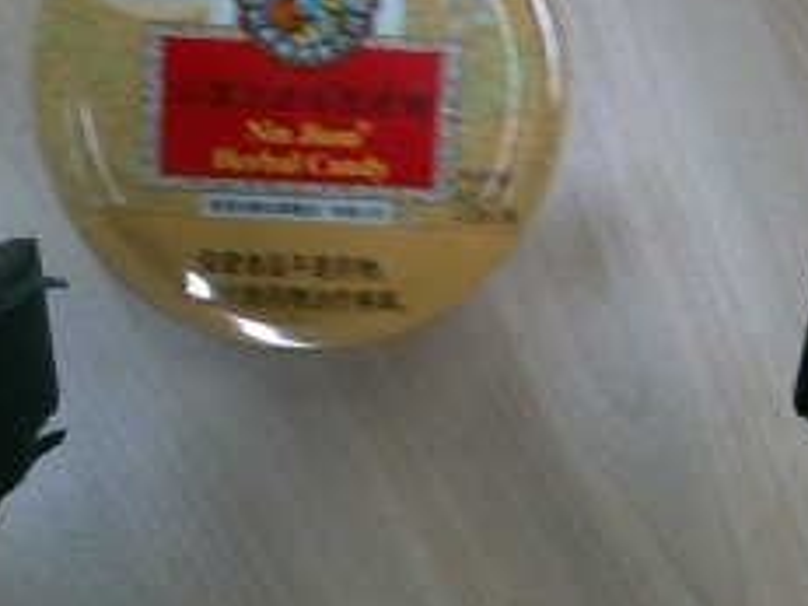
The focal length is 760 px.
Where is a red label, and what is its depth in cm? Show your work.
Pixel: (264, 124)
Opposite edges: (161, 107), (437, 120)
Size in pixels = √((437 - 161)² + (120 - 107)²) = 276 px
True size ≈ 3.5 cm
Distance = focal length · true size / size in pixels = 760 · 3.5 / 276 = 9.6 cm
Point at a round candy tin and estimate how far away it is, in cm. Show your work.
Pixel: (299, 78)
Opposite edges: (36, 78), (561, 78)
Size in pixels = 561 - 36 = 525 px
True size ≈ 6.7 cm
Distance = focal length · true size / size in pixels = 760 · 6.7 / 525 = 9.7 cm
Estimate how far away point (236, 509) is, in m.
0.128
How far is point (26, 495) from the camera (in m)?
0.125
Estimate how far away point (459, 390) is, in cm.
12.7
